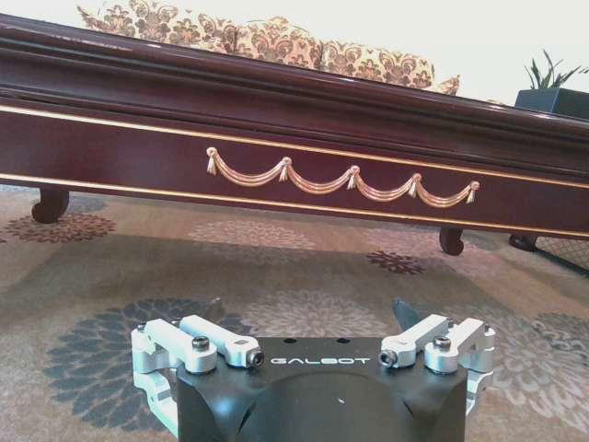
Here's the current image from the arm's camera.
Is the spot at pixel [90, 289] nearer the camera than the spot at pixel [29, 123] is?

No

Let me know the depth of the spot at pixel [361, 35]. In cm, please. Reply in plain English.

245.1 centimetres.

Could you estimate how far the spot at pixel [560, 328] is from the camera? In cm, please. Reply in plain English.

The camera is 98.2 centimetres from the spot at pixel [560, 328].

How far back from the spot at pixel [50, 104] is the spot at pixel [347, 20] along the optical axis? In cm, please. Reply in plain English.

Depth difference is 194.4 centimetres.

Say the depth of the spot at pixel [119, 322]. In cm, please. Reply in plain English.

Close to 72.9 centimetres.

